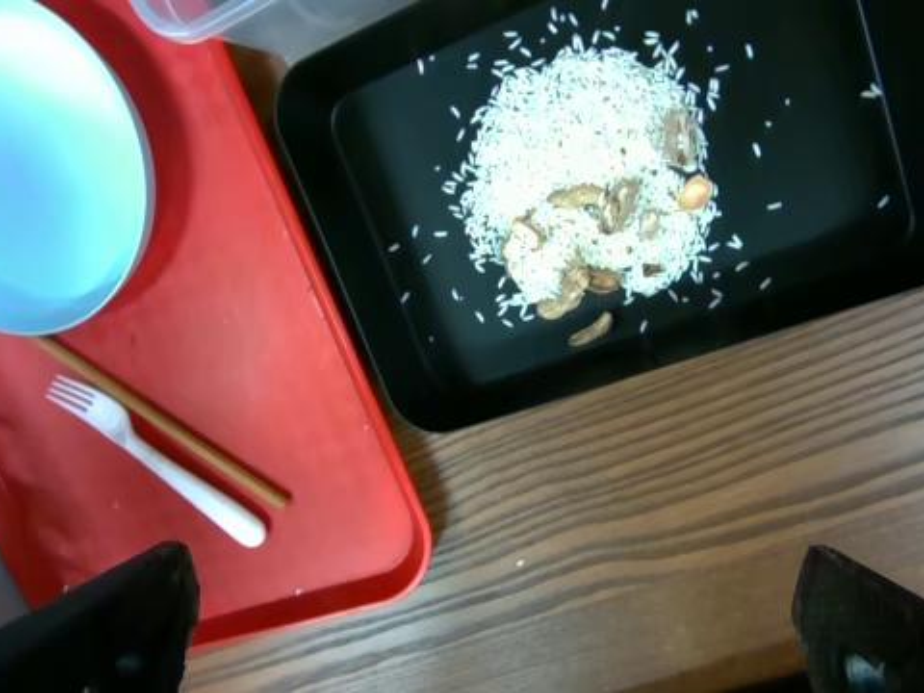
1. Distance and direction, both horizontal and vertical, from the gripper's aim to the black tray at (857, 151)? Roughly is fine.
163 mm right, 34 mm up
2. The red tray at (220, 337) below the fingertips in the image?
no
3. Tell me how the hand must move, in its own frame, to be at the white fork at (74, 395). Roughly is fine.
263 mm left, 117 mm down, 264 mm forward
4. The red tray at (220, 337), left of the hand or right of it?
left
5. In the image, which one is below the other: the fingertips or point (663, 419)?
the fingertips
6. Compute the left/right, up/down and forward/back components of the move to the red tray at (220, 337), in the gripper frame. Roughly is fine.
161 mm left, 75 mm down, 257 mm forward
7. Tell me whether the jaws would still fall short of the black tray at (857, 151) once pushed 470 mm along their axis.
no
